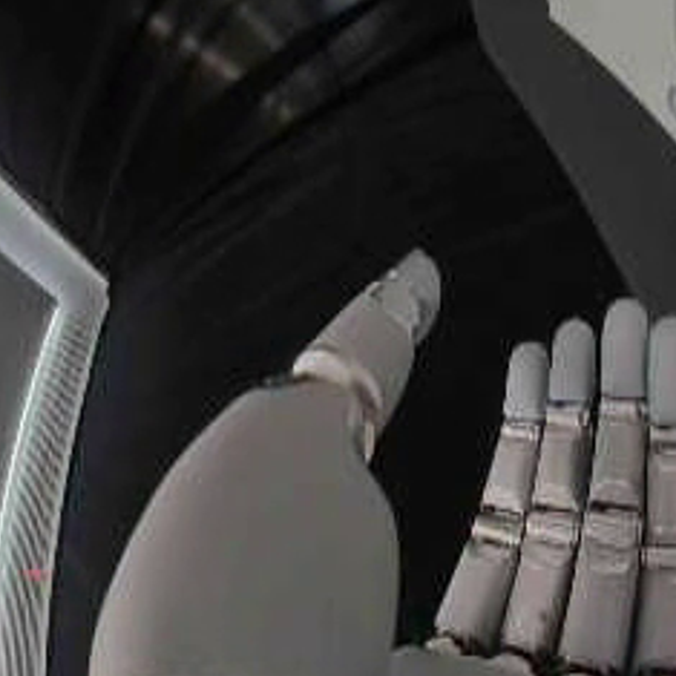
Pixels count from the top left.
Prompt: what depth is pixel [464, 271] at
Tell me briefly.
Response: About 3 ft from the camera.

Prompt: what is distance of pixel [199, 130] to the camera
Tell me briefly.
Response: 5 ft.

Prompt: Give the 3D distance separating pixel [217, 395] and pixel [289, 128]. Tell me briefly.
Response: About 3 ft, straight-line.

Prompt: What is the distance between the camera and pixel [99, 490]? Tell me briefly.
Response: Approximately 5 ft.

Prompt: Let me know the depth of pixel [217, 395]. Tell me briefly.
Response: 4 ft or so.

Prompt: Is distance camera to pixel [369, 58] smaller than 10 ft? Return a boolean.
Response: True

